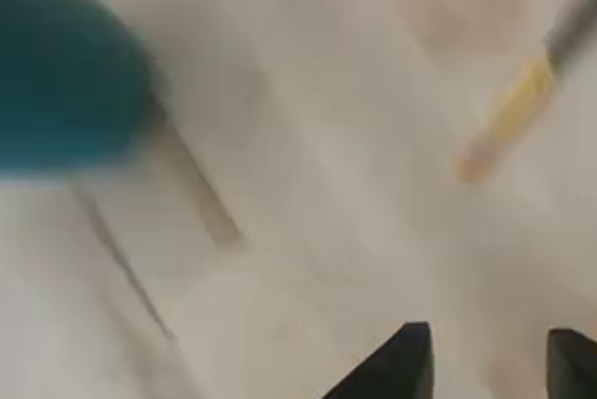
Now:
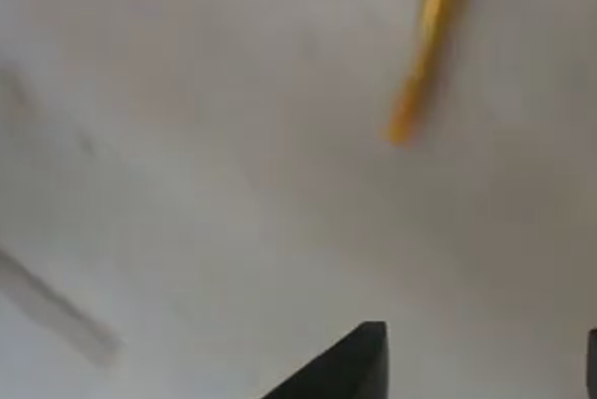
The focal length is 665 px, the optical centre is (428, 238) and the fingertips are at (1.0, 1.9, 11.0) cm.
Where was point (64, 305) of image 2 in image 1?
[220, 208]
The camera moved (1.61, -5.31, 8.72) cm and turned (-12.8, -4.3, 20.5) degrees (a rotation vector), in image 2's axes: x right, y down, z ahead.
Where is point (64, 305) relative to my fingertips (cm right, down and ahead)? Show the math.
Match in image 1: (220, 208)
Lens distortion: small
Without the rotation = (220, 208) rotated by (12.8, 4.3, -20.5) degrees = (245, 128)
Parallax in x = 245 - 64 = 181 px
Pixels from centre = 245 - 428 = -183 px
Depth = (focal length * move right - pixels from centre * move ahead) / parallax = (665 * 1.61 - (-183) * 8.72) / 181 = (1070.65 - (-1595.76)) / 181 = 2666.41 / 181 = 14.7 cm
Right of the camera = (x - centre x) * depth / focal length = (64 - 428) * 14.7 / 665 = -8.0 cm
Down from the camera = (y - centre y) * depth / focal length = (305 - 238) * 14.7 / 665 = 1.5 cm
From the fingertips = (right, down, depth) - fingertips = (-8.0, 1.5, 14.7) - (1.0, 1.9, 11.0) = (-9.0, -0.4, 3.7) cm
Would the fingertips close on that exact spot? no
